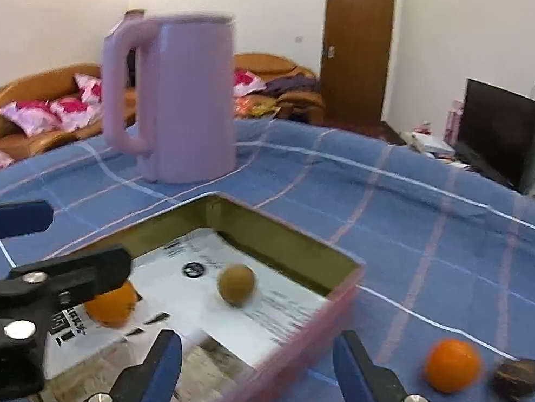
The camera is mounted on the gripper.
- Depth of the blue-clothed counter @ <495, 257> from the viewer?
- 28.0 cm
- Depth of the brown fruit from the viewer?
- 22.4 cm
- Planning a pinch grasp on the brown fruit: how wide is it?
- 2.9 cm
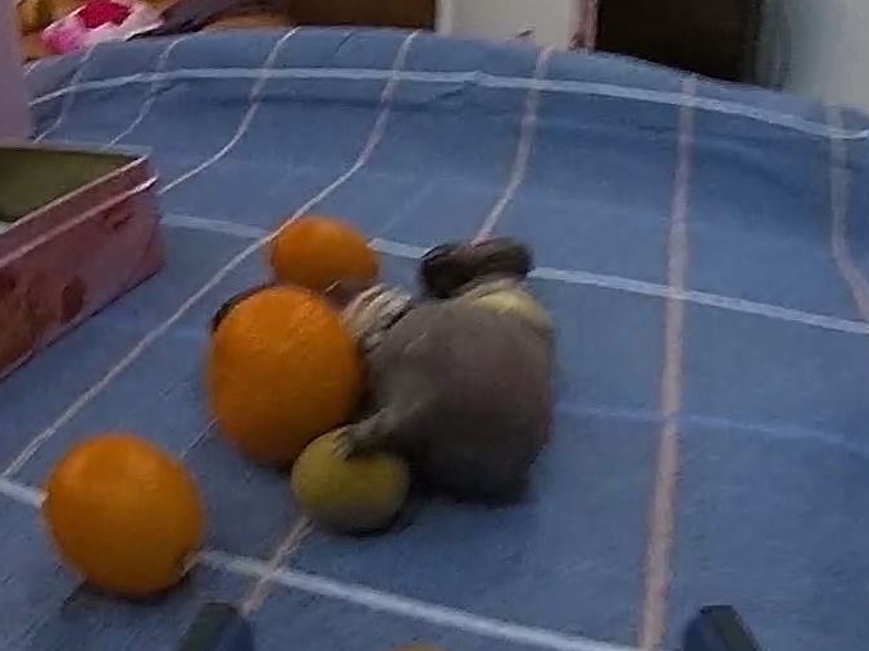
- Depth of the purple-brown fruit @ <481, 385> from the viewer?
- 18.4 cm
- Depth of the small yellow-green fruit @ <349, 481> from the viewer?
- 18.3 cm
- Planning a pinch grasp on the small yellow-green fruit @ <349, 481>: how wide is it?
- 2.8 cm
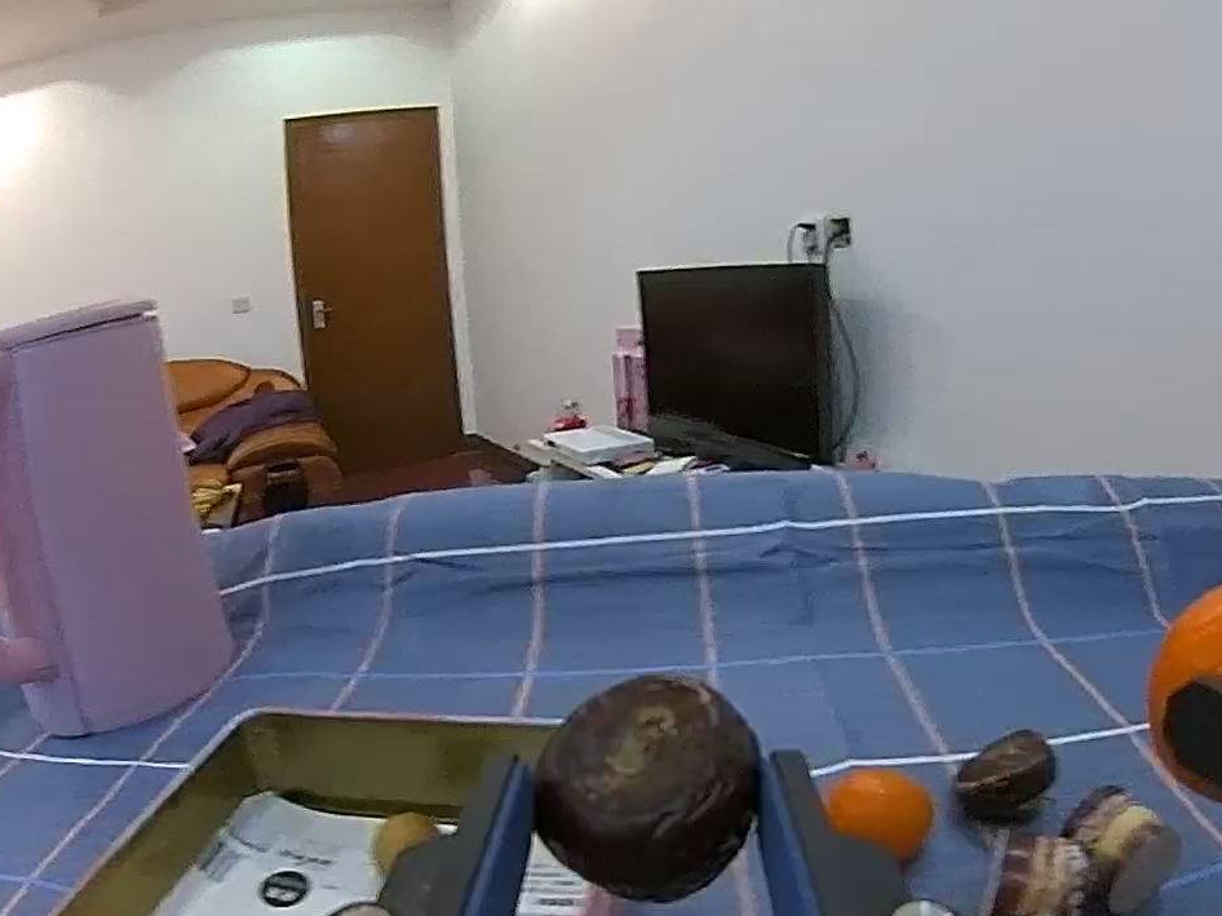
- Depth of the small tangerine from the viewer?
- 23.3 cm
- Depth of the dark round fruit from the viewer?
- 11.6 cm
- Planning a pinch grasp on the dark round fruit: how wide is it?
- 3.5 cm
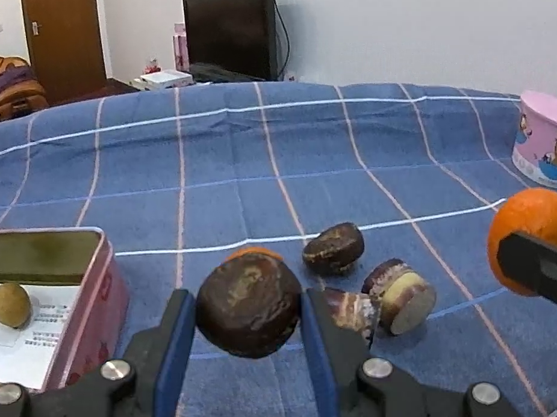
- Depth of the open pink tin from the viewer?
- 17.8 cm
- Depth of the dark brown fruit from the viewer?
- 11.5 cm
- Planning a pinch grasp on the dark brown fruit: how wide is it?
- 3.6 cm
